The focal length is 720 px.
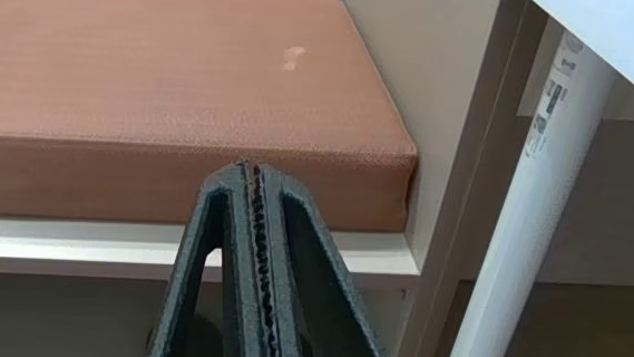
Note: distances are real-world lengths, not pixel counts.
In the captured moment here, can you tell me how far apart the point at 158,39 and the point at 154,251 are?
266 mm

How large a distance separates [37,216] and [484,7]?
0.40 meters

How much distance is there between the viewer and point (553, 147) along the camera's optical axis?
49.7 cm

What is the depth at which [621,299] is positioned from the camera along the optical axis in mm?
1303

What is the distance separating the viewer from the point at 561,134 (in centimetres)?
49.1

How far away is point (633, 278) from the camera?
1.41m

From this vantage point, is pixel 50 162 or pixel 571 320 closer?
pixel 50 162

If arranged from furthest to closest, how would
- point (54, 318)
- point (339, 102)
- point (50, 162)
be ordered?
point (54, 318) > point (339, 102) > point (50, 162)

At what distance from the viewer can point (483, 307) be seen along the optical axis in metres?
0.57

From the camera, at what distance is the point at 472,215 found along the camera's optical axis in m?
0.60

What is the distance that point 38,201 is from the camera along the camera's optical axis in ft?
1.96

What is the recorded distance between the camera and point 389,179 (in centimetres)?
64.6

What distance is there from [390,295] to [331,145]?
0.506 ft

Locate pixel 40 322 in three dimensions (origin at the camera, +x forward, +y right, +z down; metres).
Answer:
(0.935, -0.381, 0.199)

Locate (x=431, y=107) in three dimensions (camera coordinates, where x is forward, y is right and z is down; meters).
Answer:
(0.630, 0.091, -0.057)

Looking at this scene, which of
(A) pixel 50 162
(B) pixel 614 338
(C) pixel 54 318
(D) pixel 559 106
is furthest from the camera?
(B) pixel 614 338

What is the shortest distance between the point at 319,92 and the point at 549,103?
262 mm

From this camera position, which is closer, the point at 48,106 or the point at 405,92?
the point at 48,106

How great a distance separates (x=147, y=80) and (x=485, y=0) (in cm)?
30.6

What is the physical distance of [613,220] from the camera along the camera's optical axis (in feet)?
4.37

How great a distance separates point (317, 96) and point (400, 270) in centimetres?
18.1

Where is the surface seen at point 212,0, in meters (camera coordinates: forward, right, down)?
(0.884, -0.130, -0.216)

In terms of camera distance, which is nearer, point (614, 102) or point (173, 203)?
point (614, 102)
